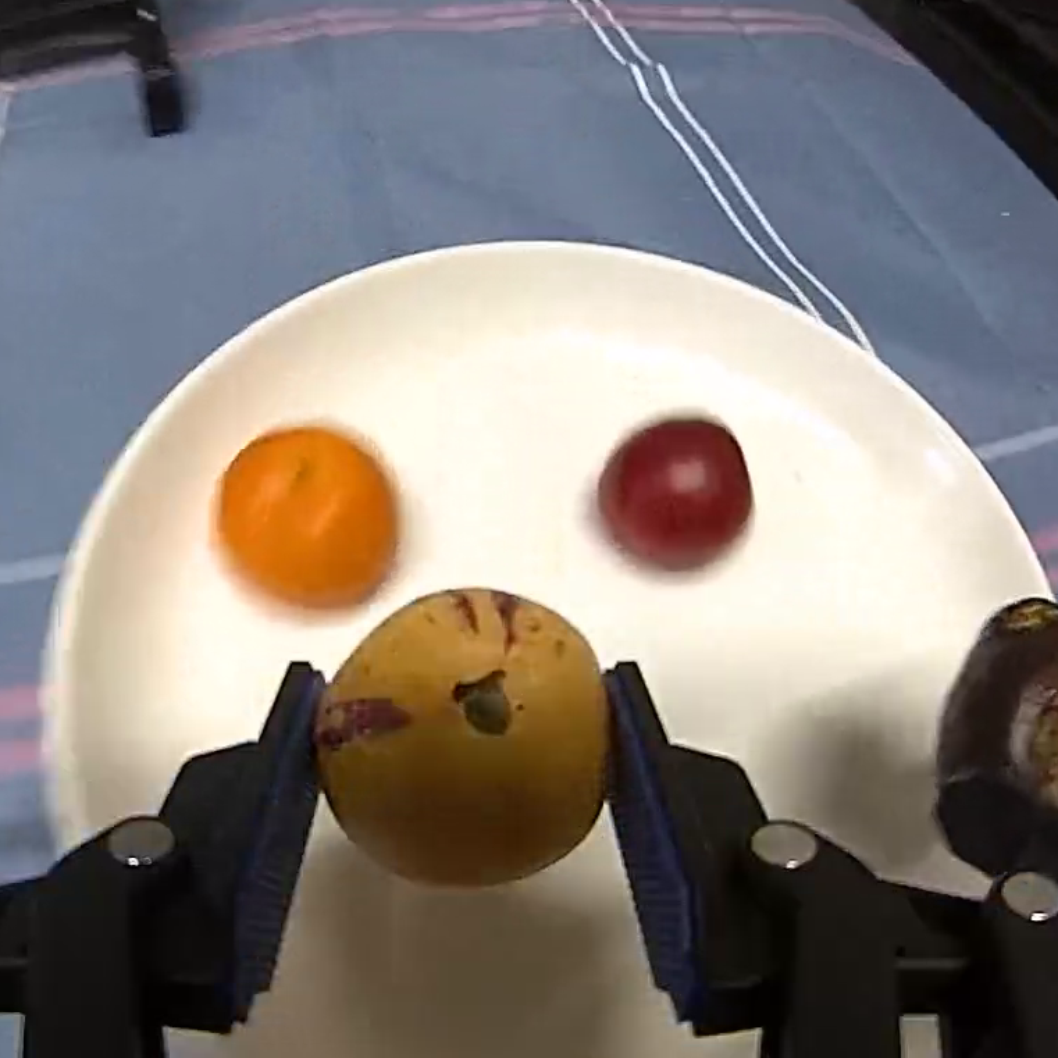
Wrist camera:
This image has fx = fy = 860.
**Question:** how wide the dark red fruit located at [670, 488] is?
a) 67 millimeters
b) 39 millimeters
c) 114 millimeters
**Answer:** b

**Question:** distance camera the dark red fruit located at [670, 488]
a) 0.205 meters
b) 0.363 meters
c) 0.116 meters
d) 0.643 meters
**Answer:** a

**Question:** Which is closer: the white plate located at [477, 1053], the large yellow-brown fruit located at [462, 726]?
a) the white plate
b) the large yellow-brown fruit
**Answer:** b

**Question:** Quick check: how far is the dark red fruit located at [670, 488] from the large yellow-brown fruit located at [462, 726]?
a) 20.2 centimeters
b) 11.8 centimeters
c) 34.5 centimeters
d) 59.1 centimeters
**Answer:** b

